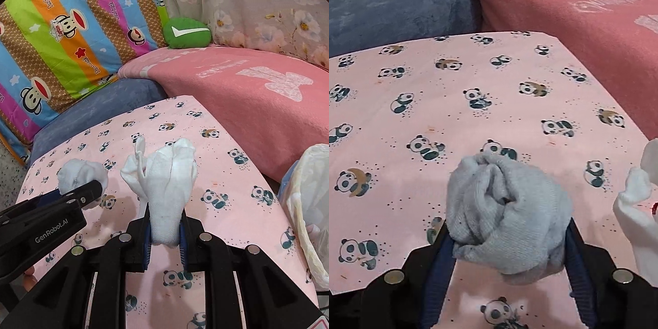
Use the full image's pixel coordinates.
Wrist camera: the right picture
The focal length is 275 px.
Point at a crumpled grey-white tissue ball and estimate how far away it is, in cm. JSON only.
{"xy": [507, 215], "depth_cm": 8.9}
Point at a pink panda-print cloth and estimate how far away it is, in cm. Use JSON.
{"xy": [335, 175], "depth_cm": 21.5}
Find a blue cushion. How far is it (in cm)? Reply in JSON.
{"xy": [349, 19], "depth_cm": 44.2}
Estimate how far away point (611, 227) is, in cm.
22.0
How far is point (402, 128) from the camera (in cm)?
26.0
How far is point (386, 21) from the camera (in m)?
0.484
